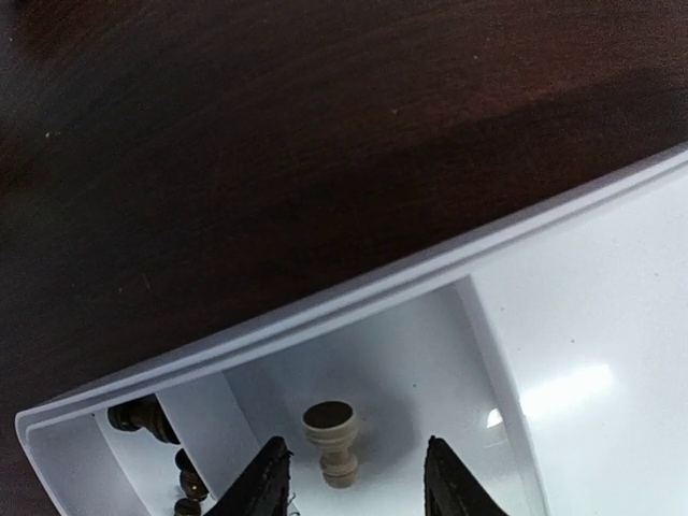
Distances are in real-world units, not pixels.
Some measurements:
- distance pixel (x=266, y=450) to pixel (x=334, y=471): 2.7 cm
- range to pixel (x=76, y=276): 12.1 cm
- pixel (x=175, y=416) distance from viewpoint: 8.3 cm
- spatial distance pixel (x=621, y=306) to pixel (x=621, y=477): 6.8 cm
